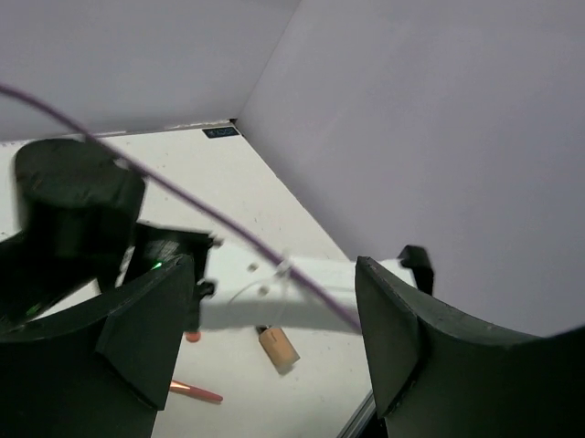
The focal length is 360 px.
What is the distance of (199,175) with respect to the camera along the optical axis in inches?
31.13

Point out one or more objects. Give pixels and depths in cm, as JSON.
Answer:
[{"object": "beige bottle", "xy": [277, 347], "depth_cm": 58.5}]

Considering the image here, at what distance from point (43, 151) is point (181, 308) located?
147 mm

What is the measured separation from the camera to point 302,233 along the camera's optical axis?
0.846 metres

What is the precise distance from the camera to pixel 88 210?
0.200 metres

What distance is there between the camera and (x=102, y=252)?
0.756 ft

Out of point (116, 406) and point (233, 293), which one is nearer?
point (116, 406)

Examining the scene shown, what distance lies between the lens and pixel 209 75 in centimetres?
82.9

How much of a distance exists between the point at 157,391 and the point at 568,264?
0.775 m

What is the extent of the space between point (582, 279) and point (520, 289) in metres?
0.101

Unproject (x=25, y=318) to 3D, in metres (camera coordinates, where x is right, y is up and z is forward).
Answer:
(-0.167, -0.062, 0.227)

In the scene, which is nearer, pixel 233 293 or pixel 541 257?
pixel 233 293

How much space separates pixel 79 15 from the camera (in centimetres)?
54.5

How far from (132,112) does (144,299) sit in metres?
0.768

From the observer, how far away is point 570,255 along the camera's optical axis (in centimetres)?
64.2

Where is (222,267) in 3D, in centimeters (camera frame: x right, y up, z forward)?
(-5.0, -3.6, 28.7)

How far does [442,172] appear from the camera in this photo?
0.741 meters

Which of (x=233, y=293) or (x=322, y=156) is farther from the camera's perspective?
(x=322, y=156)
